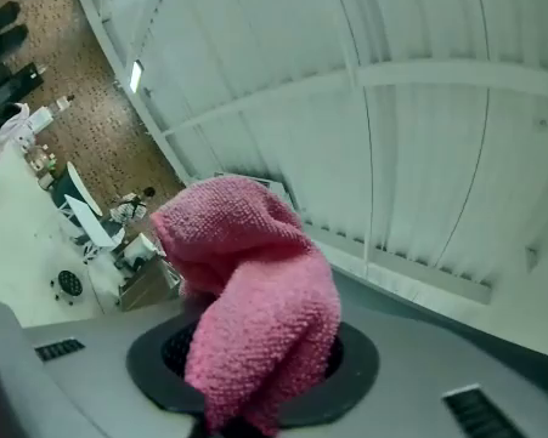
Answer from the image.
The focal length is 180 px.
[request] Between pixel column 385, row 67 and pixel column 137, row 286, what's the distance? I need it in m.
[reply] 3.68 m
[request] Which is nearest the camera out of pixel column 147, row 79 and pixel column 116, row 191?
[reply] pixel column 147, row 79
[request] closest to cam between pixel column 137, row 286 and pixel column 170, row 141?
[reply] pixel column 137, row 286
